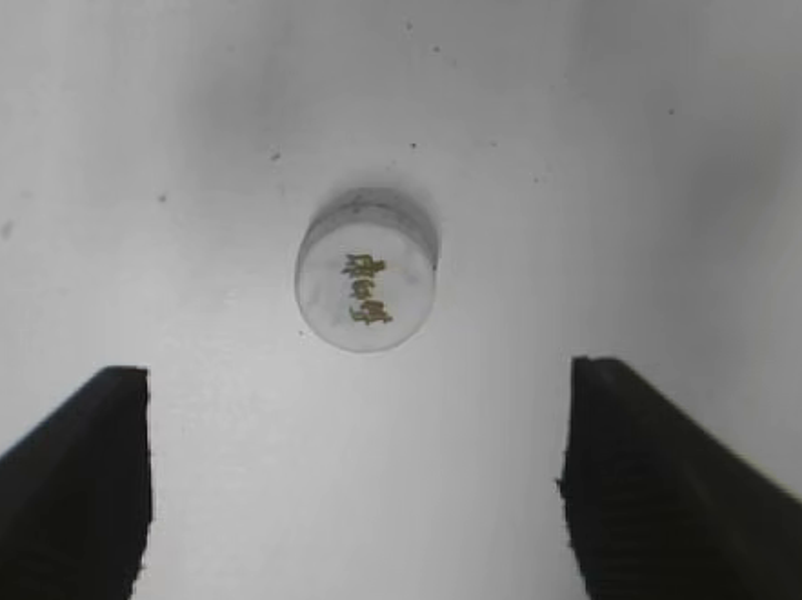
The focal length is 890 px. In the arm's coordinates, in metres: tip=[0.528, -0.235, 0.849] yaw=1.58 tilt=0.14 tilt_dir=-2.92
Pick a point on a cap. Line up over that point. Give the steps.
Cap: at (366, 273)
Where the gripper would land: (367, 282)
Error right in the image ≈ -0.001 m
Error up in the image ≈ 0.002 m
Image right, in the arm's axes = (cos(yaw), sin(yaw)) = (cos(1.58), sin(1.58)) = (-0.009, 1.000)
Image up, in the arm's axes = (-sin(yaw), cos(yaw)) = (-1.000, -0.009)
Move = error right × image right + error up × image up = -0.001 × (-0.009, 1.000) + 0.002 × (-1.000, -0.009) = (-0.002, -0.001) m
New position = tip + move = (0.528, -0.235) + (-0.002, -0.001) = (0.526, -0.236) m
Length of the move = √((-0.002)² + (-0.001)²) = 0.002 m
Lined up to begin with (within 0.02 m)? 0.002 < 0.02, so yes
